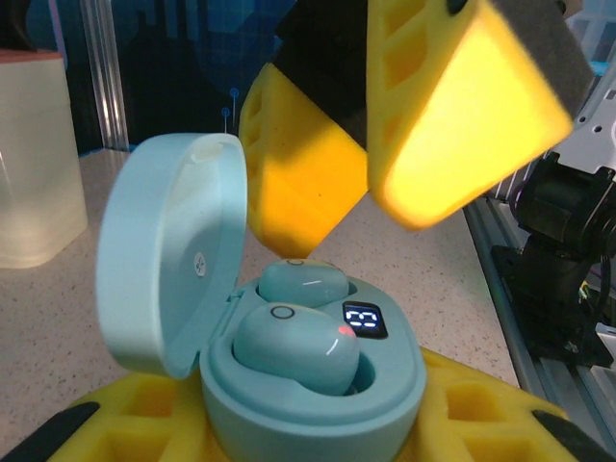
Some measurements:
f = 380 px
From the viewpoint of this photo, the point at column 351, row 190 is 0.129 m away.
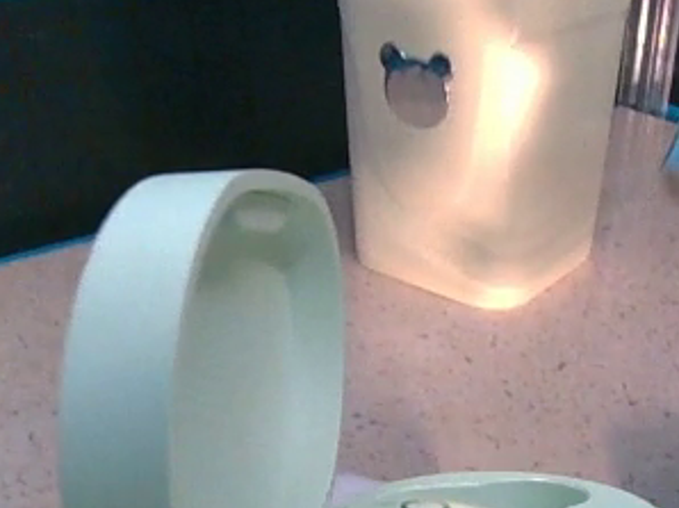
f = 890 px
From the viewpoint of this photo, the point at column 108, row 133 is 0.614 m away.
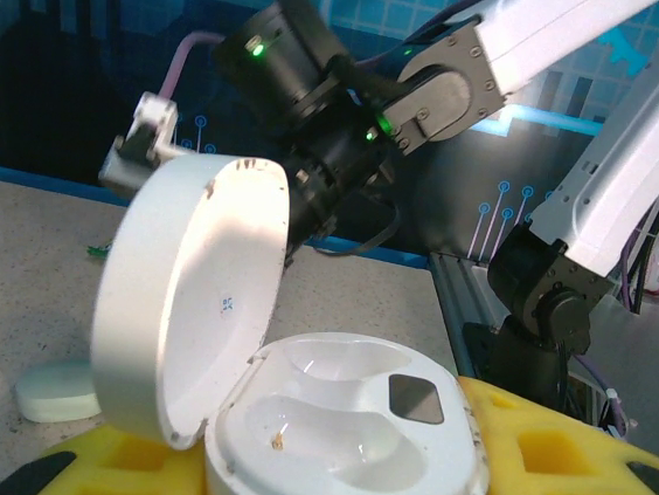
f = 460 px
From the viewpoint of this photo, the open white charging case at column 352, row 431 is 0.065 m away.
